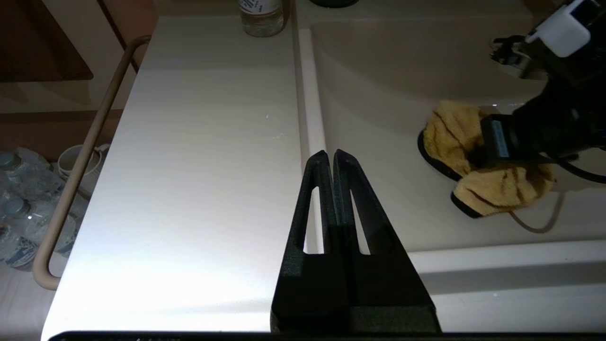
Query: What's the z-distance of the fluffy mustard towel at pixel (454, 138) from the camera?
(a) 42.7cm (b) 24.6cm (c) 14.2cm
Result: a
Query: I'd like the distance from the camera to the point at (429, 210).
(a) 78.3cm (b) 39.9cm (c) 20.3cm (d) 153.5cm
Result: b
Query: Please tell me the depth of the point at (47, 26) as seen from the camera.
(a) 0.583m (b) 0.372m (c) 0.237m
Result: a
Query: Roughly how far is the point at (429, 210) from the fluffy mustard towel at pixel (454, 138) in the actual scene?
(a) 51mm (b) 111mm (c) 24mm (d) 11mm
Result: b
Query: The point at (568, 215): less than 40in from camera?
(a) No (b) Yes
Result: b
